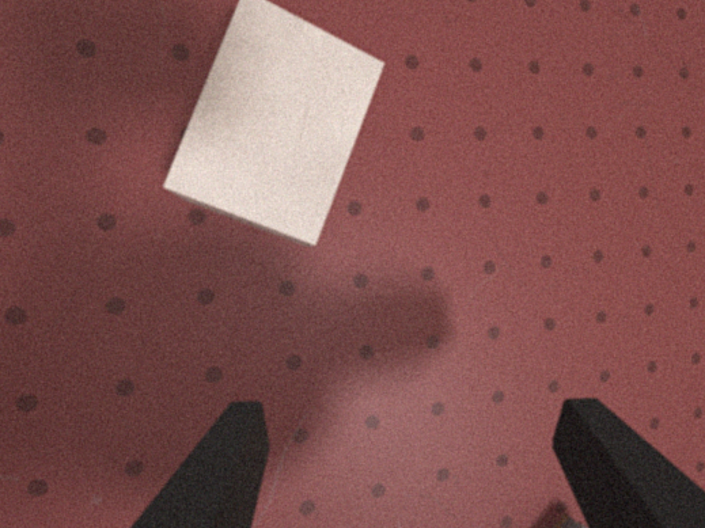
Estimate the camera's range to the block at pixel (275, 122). Around 0.095 metres
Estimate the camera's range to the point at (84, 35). Around 0.107 metres
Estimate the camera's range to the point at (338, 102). Around 0.098 metres
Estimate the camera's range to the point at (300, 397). Around 0.121 metres
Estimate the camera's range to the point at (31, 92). Around 0.105 metres
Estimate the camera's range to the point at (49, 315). Around 0.107 metres
